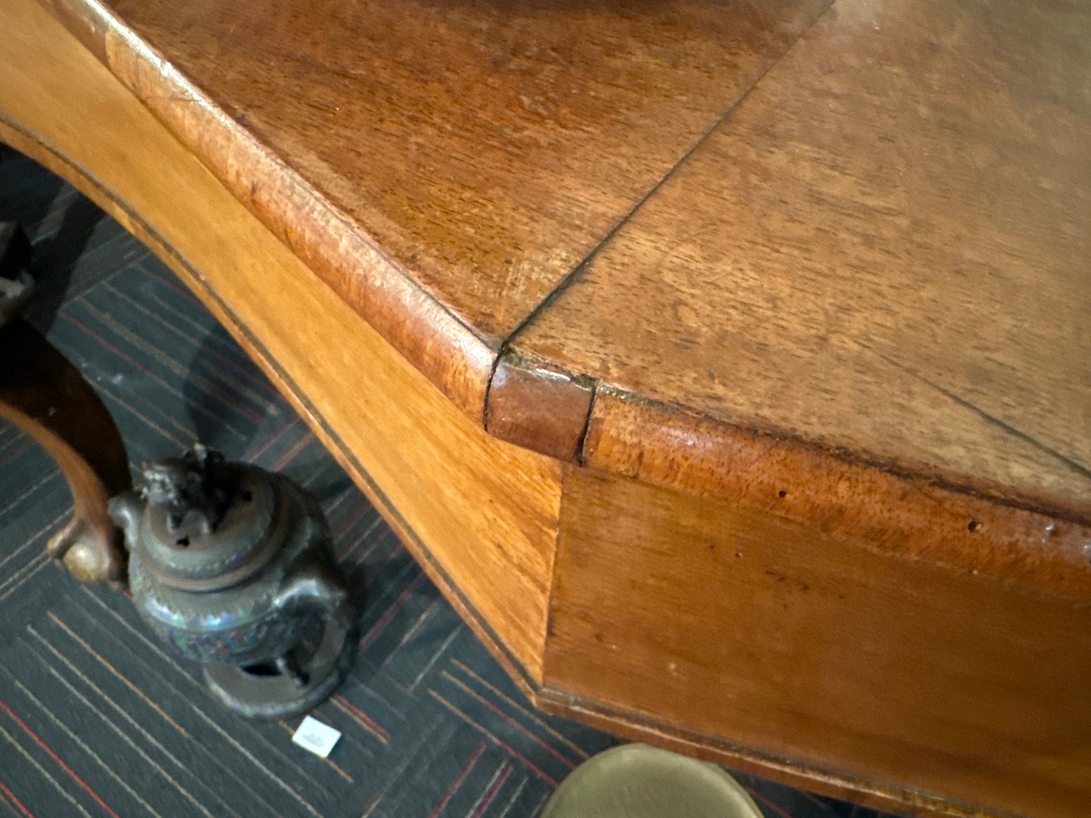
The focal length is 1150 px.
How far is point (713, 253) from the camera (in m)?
0.696
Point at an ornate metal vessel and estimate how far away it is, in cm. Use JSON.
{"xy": [239, 581], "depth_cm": 116.1}
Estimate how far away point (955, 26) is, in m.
0.840
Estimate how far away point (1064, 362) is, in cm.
66.9
